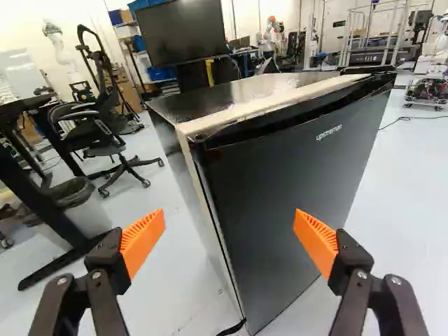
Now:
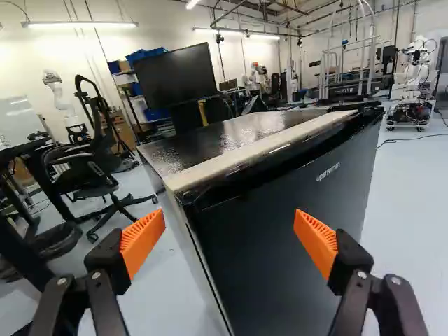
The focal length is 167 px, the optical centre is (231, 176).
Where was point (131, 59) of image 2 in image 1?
[133, 8]
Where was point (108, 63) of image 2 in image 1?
[109, 12]
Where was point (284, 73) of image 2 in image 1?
[303, 32]
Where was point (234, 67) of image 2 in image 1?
[247, 21]
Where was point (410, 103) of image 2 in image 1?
[434, 79]
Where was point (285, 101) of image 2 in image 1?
[301, 67]
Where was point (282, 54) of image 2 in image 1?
[303, 9]
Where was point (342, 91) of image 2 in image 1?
[365, 59]
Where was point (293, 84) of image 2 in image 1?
[312, 46]
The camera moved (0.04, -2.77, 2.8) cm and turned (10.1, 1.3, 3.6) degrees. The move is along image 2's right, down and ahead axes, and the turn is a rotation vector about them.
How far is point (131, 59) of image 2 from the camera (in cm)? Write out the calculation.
In image 1: (133, 8)
Lens distortion: too large to triangulate
Depth by eye: about 270.6 cm
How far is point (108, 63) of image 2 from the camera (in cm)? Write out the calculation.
In image 1: (109, 12)
Lens distortion: too large to triangulate
Depth by eye: about 281.8 cm
